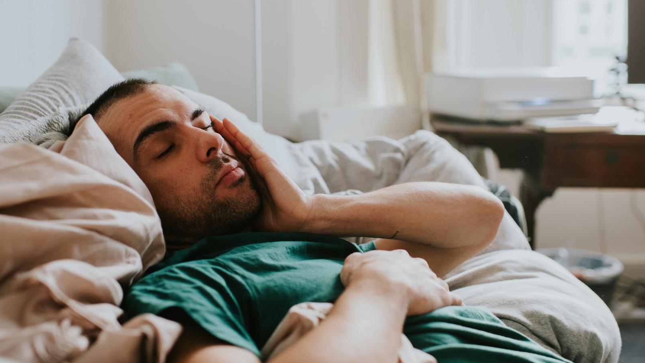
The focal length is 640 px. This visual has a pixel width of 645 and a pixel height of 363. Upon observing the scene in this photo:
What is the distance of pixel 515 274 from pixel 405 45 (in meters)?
1.48

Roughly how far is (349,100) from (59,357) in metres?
2.08

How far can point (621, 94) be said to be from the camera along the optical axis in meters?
2.65

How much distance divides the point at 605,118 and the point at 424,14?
79 cm

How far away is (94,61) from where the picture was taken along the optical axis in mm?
1391

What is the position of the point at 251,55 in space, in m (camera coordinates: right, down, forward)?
(-0.26, -0.47, 2.38)

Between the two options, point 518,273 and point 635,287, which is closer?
point 518,273

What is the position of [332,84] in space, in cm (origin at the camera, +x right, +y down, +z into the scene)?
(4, -38, 255)

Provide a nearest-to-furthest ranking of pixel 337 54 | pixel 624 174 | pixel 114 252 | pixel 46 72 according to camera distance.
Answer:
pixel 114 252 < pixel 46 72 < pixel 624 174 < pixel 337 54

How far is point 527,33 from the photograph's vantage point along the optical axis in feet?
9.30

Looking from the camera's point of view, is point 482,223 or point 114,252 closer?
point 114,252

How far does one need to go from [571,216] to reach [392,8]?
1.23 meters

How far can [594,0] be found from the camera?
2.94 metres

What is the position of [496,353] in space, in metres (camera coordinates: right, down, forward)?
(0.22, 0.22, 0.82)

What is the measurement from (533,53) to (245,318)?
244cm

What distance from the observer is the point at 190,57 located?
2.38m

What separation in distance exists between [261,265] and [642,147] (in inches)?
62.5

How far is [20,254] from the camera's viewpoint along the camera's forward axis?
0.66 metres

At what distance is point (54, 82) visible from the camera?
4.11ft

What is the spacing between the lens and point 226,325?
706 millimetres

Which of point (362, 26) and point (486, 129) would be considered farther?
point (362, 26)

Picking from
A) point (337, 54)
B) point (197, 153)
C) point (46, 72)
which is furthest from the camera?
point (337, 54)

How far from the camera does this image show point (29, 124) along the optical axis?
1.06 metres
